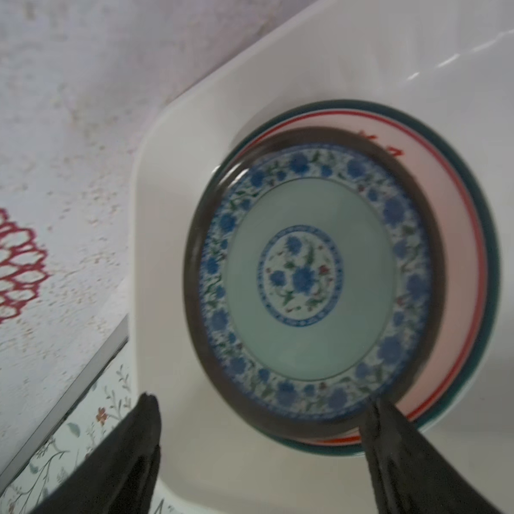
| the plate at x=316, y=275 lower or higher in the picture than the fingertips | higher |
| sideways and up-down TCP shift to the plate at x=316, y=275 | 29 mm to the right / 4 mm up |
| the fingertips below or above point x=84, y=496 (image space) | above |
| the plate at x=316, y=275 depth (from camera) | 159 mm |
